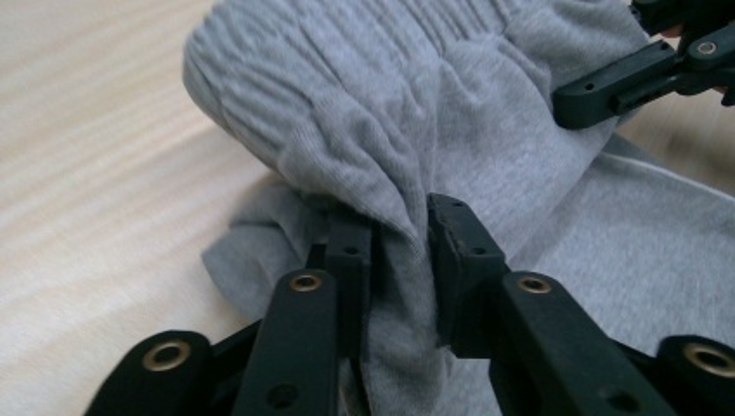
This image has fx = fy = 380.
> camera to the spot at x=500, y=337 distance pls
7.2 centimeters
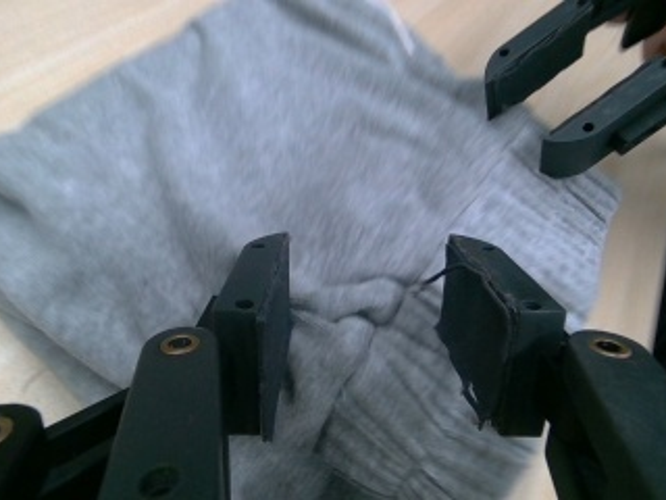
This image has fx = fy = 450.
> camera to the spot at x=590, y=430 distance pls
5.8 centimeters
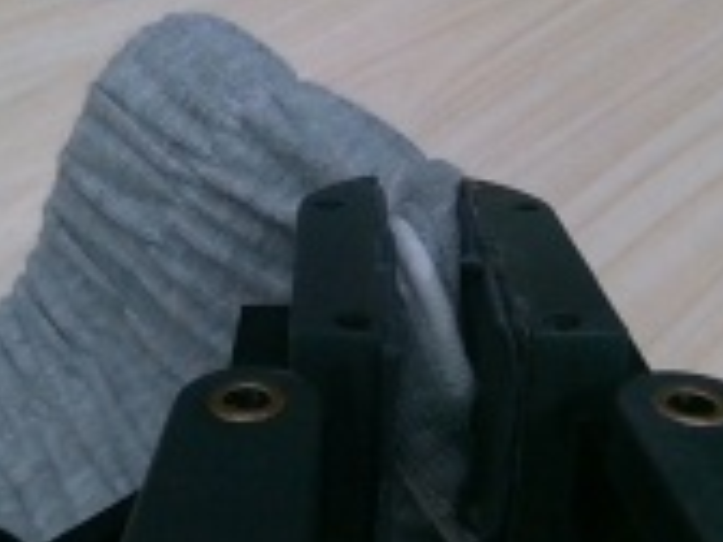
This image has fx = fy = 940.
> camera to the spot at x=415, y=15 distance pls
25.1 centimeters
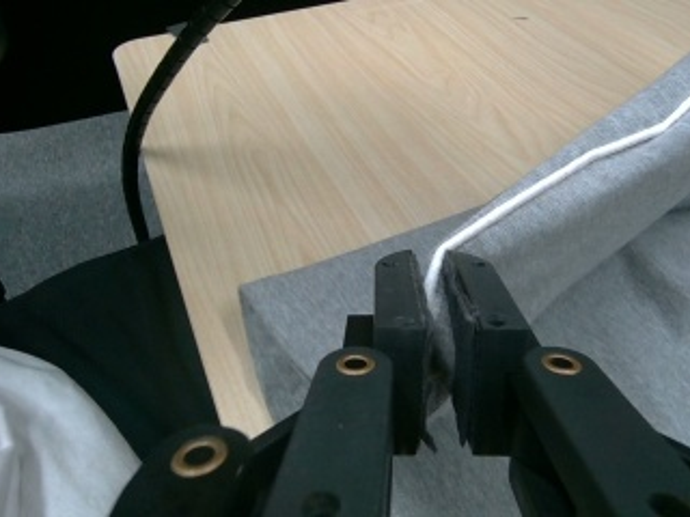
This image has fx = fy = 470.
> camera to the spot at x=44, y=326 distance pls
29.7 centimeters
